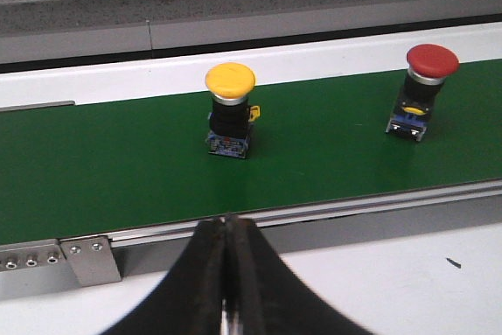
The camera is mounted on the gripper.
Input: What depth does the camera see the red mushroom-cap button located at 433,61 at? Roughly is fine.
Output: Maybe 0.33 m.
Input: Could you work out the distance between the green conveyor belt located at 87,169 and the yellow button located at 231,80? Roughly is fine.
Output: 0.14 m or so.
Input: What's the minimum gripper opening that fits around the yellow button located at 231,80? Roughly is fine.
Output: Something like 0.04 m.
